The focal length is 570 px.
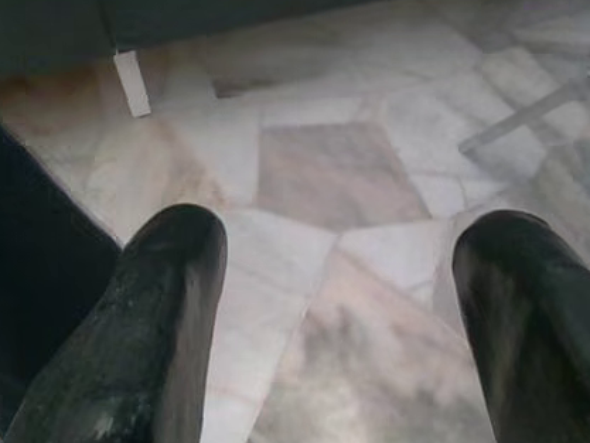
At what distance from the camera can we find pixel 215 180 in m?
0.98

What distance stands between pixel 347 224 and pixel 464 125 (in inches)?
12.49

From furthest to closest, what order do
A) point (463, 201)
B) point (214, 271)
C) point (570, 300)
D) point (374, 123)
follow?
point (374, 123), point (463, 201), point (214, 271), point (570, 300)

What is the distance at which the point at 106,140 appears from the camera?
3.441 ft

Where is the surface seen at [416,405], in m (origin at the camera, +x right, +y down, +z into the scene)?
(0.159, 0.240, 0.743)

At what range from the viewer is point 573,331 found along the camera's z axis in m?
0.07

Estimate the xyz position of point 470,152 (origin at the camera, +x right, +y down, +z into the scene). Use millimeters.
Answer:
(310, -121, 1003)

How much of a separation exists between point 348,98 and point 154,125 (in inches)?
14.68

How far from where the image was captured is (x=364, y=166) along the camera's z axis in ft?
3.26

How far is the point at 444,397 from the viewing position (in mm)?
748

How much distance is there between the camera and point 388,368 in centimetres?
77.4

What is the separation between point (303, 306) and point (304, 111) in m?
0.42

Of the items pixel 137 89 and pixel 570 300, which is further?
pixel 137 89

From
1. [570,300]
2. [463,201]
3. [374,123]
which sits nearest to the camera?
[570,300]

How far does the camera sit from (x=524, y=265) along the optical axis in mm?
80

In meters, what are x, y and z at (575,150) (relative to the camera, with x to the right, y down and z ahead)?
(0.493, -0.124, 0.995)

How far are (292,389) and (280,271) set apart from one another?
18.6 centimetres

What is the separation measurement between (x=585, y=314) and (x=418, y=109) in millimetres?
1051

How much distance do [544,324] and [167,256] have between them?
4.9 cm

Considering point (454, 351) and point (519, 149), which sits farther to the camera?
point (519, 149)

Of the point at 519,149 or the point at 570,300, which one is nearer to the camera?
the point at 570,300

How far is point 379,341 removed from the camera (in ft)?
2.62

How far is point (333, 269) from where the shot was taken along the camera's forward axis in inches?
34.26
